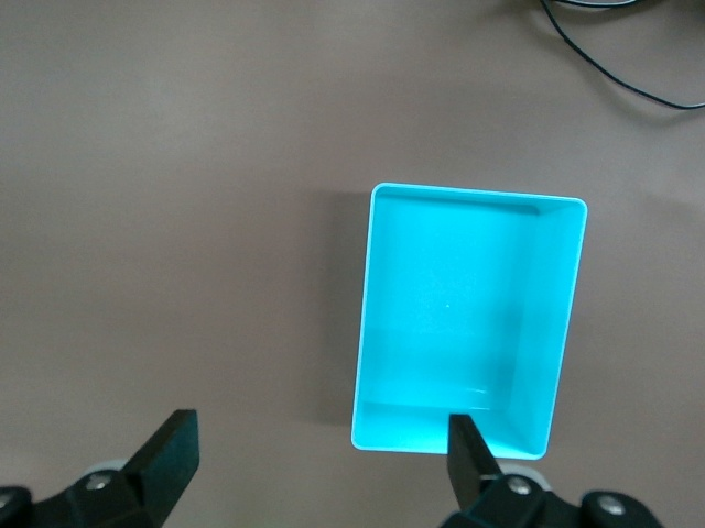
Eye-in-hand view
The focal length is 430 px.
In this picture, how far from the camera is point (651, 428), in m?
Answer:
approx. 0.628 metres
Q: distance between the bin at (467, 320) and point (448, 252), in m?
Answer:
approx. 0.101 metres
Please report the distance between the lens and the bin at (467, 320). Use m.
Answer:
approx. 0.596 metres
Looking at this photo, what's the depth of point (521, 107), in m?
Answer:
approx. 0.549 metres
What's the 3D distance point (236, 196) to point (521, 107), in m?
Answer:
approx. 0.390 metres
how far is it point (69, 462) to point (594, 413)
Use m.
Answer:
approx. 0.778 metres
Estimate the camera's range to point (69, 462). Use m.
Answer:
approx. 0.625 metres
